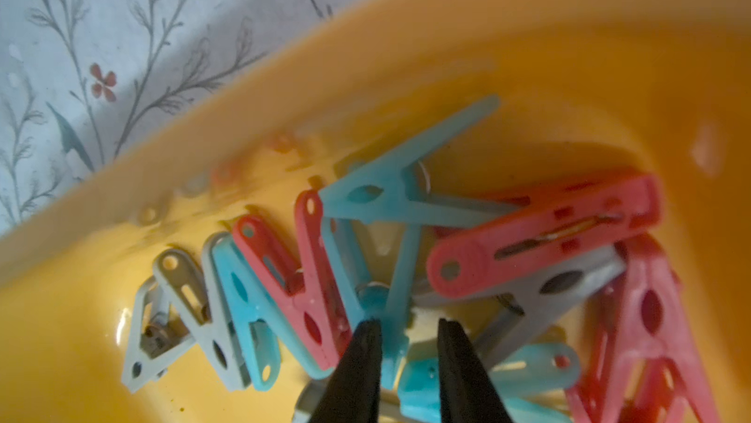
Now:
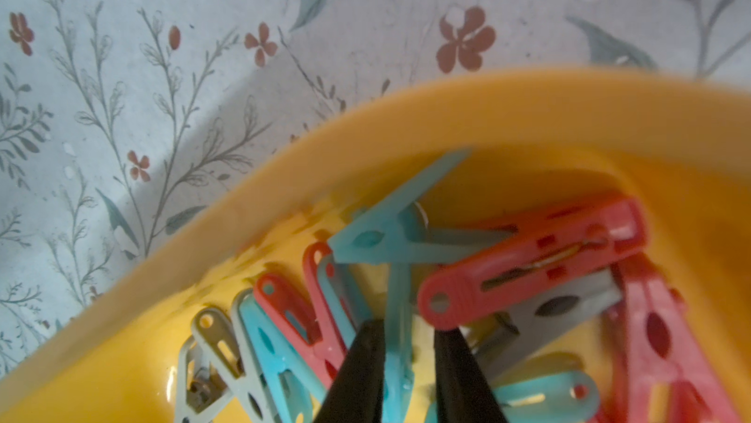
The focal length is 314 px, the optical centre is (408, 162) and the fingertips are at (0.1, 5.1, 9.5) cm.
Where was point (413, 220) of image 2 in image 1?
[415, 182]
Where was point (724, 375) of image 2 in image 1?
[702, 354]
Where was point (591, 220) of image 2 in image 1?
[610, 194]
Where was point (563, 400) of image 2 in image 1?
[544, 368]
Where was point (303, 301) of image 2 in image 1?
[284, 249]
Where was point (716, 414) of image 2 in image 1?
[691, 390]
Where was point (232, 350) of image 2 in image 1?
[198, 296]
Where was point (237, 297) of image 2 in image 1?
[210, 239]
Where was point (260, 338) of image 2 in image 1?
[233, 284]
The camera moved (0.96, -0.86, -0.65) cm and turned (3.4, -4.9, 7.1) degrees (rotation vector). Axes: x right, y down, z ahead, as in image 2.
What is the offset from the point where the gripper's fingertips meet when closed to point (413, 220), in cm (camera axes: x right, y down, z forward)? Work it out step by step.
In image 1: (415, 182)
Lens distortion: small
Without the rotation = (415, 182) rotated by (-3.4, 4.9, -7.1) degrees = (446, 198)
Shift in x = 446 - 413 = 33 px
Pixels from centre = 446 - 408 = 38 px
Depth = (focal length × move right - pixels from centre × move ahead) / shift = (314 × 0.96 - 38 × (-0.65)) / 33 = (301.44 - (-24.7)) / 33 = 326.14 / 33 = 9.9 cm
Right of the camera = (x - centre x) × depth / focal length = (413 - 408) × 9.9 / 314 = 0.2 cm
Down from the camera = (y - centre y) × depth / focal length = (220 - 162) × 9.9 / 314 = 1.8 cm
Offset = (right, down, depth) - fingertips = (0.2, 1.8, 9.9) - (0.1, 5.1, 9.5) = (0.1, -3.3, 0.4) cm
If I closed now, would that point be between the fingertips? no
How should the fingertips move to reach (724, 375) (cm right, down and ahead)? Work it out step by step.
In image 1: (702, 354)
Lens distortion: small
Without the rotation = (702, 354) rotated by (-3.4, 4.9, -7.1) degrees = (797, 355)
Shift in x = 797 - 724 = 73 px
Pixels from centre = 797 - 408 = 389 px
Depth = (focal length × move right - pixels from centre × move ahead) / shift = (314 × 0.96 - 389 × (-0.65)) / 73 = (301.44 - (-252.85)) / 73 = 554.29 / 73 = 7.6 cm
Right of the camera ≈ 7.7 cm
Down from the camera ≈ 4.8 cm
Offset = (right, down, depth) - fingertips = (7.7, 4.8, 7.6) - (0.1, 5.1, 9.5) = (7.6, -0.3, -1.9) cm
If I closed now, would that point be between the fingertips? no
